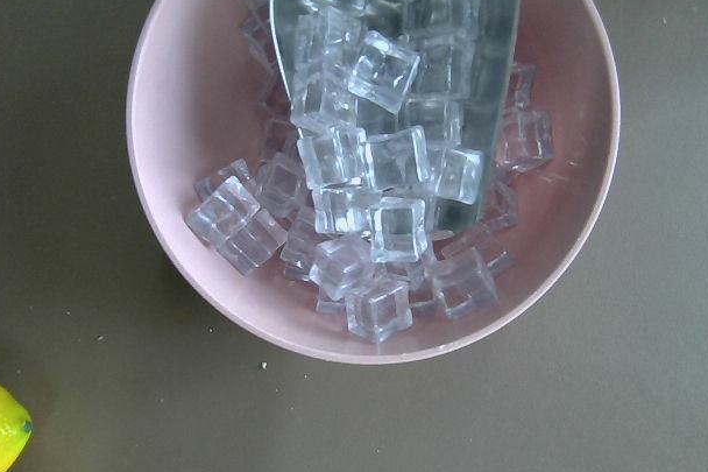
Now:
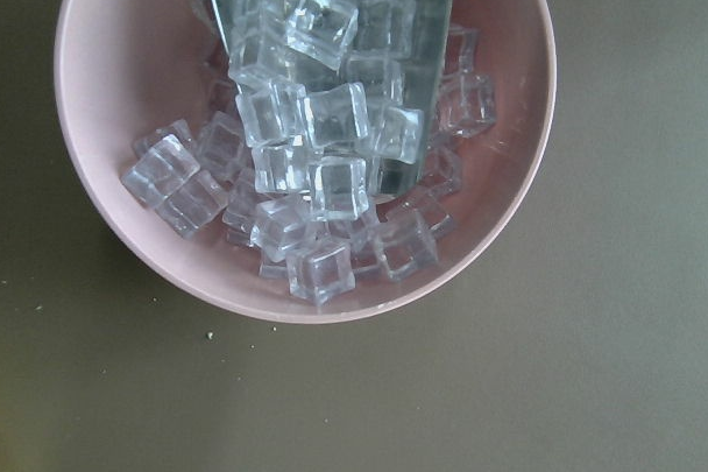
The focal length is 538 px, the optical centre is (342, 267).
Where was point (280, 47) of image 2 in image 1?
[340, 91]
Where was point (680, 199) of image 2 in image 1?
out of view
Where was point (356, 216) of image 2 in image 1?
[417, 257]
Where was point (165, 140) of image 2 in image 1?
[228, 182]
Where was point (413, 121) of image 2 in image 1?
[474, 162]
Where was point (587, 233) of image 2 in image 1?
[644, 263]
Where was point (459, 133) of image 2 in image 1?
[515, 168]
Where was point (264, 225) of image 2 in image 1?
[322, 263]
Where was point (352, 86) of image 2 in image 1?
[414, 132]
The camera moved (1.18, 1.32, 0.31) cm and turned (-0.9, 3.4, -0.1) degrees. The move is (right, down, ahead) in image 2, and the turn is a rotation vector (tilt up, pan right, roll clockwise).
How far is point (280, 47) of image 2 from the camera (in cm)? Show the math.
Match in image 1: (340, 91)
Lens distortion: small
With the camera's turn undone = (340, 91) rotated by (0.9, -3.4, 0.1) degrees = (308, 81)
Parallax in y = 81 - 47 = 34 px
Pixels from centre = 81 - 267 = -186 px
Depth = (focal length · move down - pixels from centre · move ahead) / parallax = (538 · 1.32 - (-186) · 0.31) / 34 = (710.16 - (-57.66)) / 34 = 767.82 / 34 = 22.6 cm
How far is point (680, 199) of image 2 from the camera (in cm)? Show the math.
Match in image 1: out of view, so can't triangulate
Depth by eye ≈ 32.0 cm
